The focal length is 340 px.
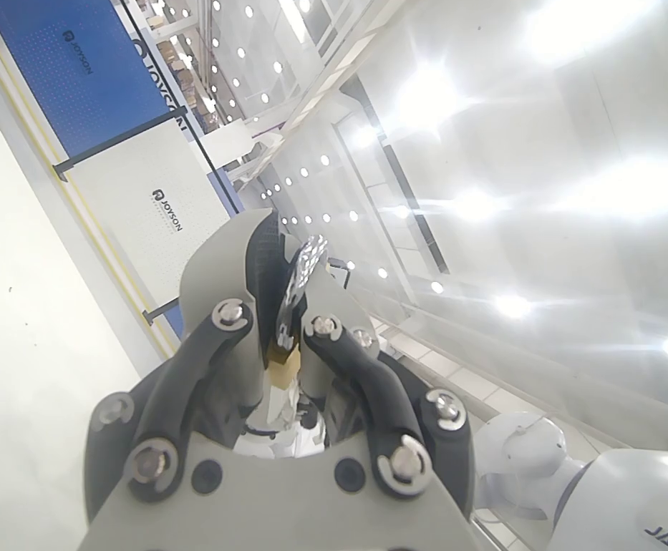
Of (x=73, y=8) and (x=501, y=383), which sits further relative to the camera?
(x=501, y=383)

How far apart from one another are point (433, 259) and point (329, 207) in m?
2.843

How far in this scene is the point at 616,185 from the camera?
4029mm

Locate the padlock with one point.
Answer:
(302, 280)

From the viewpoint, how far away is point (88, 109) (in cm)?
240.1

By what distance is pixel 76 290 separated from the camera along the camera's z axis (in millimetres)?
519

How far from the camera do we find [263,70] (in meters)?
6.604

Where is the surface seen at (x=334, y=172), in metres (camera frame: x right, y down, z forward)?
(0.026, -2.287, 7.472)

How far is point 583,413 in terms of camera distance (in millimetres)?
6133

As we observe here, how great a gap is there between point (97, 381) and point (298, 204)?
27.397ft

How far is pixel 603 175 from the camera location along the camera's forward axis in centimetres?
405.3

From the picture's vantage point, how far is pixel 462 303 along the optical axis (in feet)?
22.279

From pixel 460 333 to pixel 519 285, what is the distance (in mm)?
1832

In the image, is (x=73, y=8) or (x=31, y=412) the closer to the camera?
(x=31, y=412)

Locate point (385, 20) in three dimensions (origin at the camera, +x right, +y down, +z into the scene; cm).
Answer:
(78.2, -371.4, 469.7)

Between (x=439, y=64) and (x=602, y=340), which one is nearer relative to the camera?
(x=439, y=64)

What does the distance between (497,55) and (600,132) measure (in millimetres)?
1458

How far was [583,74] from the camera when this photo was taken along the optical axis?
3636 millimetres
